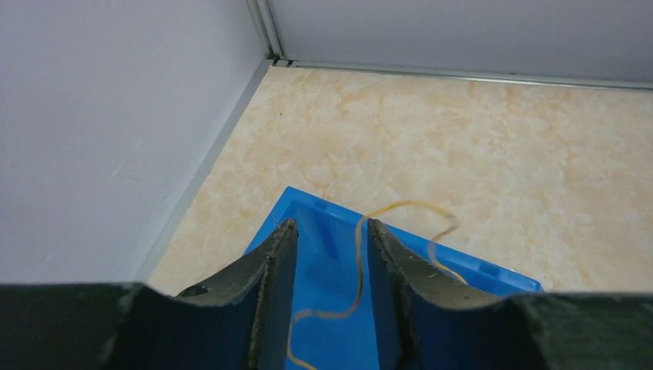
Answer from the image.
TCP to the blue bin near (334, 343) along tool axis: 0.8 cm
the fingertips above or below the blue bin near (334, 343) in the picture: above
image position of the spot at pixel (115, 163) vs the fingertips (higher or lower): higher
